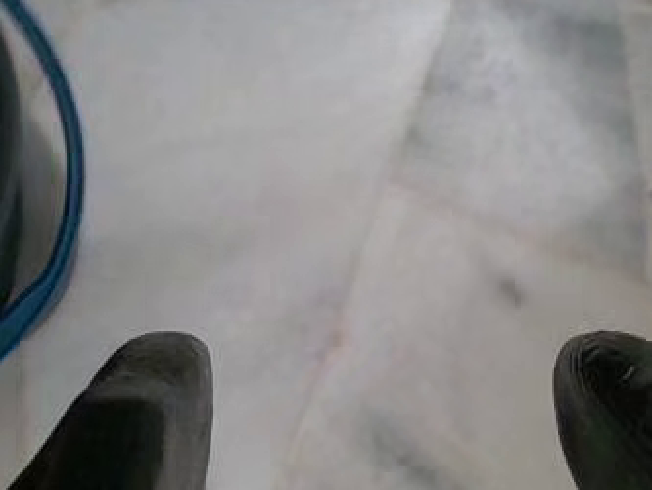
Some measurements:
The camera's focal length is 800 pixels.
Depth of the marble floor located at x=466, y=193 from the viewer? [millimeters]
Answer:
676 millimeters
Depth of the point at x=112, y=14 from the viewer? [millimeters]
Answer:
657 millimeters
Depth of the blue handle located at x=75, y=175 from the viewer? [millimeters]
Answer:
524 millimeters
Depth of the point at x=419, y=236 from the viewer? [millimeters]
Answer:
667 millimeters
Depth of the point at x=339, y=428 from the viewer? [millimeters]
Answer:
638 millimeters
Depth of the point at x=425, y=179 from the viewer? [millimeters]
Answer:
673 millimeters
